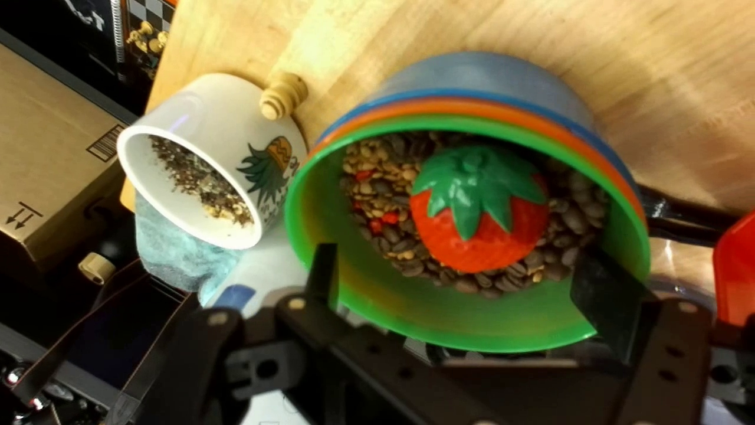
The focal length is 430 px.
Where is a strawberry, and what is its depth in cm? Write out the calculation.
Pixel: (478, 199)
Edges: (471, 146), (487, 269)
Size in pixels = sqrt((487 - 471)^2 + (269 - 146)^2) = 124 px
Real size: about 4.1 cm
Distance from the camera = focal length * real size / size in pixels = 430 * 4.1 / 124 = 14.2 cm
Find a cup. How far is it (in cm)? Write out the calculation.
Pixel: (210, 120)
Edges: (161, 103), (278, 217)
Size in pixels = sqrt((278 - 161)^2 + (217 - 103)^2) = 163 px
Real size: about 7.6 cm
Distance from the camera = focal length * real size / size in pixels = 430 * 7.6 / 163 = 20.0 cm
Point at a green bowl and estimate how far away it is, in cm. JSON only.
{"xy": [531, 320], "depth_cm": 17.3}
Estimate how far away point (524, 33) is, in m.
0.151
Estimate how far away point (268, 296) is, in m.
0.218
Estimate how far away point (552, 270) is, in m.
0.169
